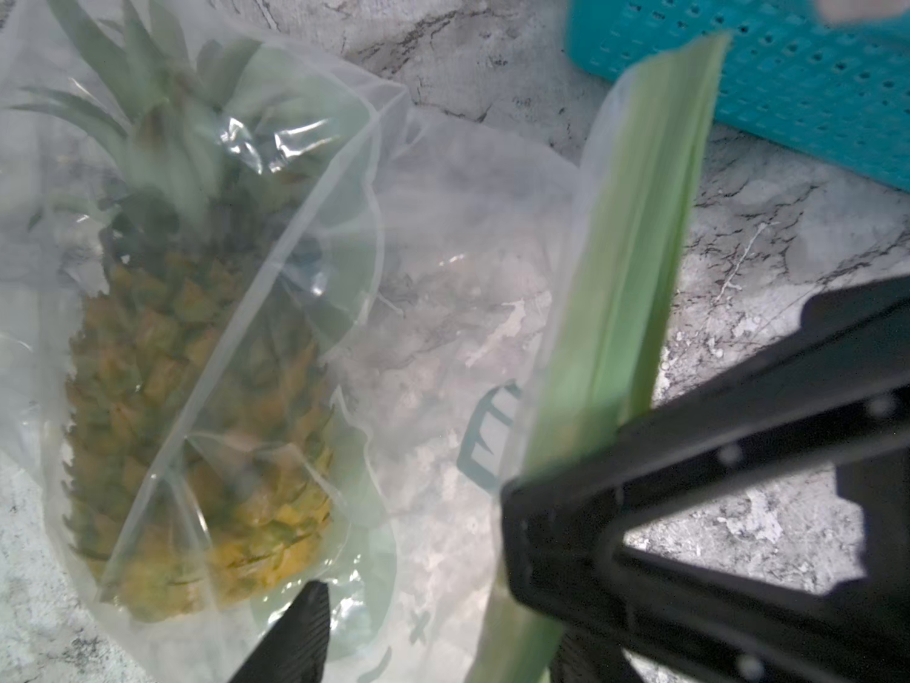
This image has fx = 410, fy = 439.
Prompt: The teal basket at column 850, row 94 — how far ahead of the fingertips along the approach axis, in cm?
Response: Still 14.8 cm.

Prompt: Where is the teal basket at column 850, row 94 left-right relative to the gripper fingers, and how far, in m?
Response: I'd say 0.184 m to the right.

